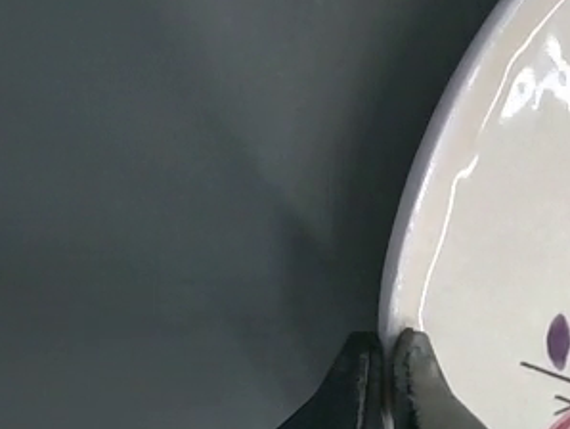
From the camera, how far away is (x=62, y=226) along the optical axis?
14.8 centimetres

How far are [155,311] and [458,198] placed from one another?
6.6cm

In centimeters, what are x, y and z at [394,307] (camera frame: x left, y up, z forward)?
(-2.1, -1.8, 14.2)

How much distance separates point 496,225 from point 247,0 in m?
0.07

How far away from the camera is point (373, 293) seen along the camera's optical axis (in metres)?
0.17

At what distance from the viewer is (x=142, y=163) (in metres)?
0.15

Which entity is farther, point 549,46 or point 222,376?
point 222,376

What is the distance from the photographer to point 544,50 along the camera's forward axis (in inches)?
5.50

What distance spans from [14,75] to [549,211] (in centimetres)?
10.6

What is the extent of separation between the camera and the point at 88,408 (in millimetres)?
162

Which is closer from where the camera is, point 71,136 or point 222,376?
point 71,136

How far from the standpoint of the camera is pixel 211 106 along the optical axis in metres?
0.14

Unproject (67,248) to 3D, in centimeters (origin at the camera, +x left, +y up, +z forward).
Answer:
(4.1, -0.7, 15.0)

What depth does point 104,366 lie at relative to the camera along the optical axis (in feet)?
0.52

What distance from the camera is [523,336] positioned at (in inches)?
6.29

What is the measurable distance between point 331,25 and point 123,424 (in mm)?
94

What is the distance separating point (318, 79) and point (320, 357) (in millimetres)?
62

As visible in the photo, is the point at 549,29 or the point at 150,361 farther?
the point at 150,361

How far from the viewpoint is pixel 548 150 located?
0.482 ft

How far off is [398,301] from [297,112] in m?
0.04

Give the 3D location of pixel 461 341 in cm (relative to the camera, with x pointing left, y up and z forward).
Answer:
(-3.7, -2.7, 15.3)
